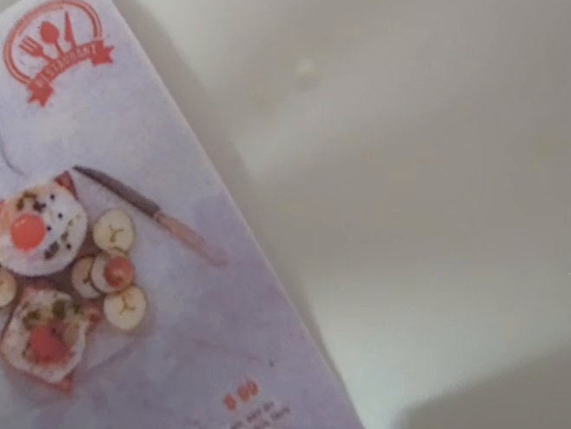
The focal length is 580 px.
- Compute the depth of point (521, 188) in camera coordinates. Answer in inches.
= 4
- What depth does the camera see point (328, 358) at? Answer in inches.
= 4
- Point (406, 3) is how far from the camera? Answer in inches.
= 4
- How far off is point (388, 386) from whoever took this picture? Answer in inches.
= 4
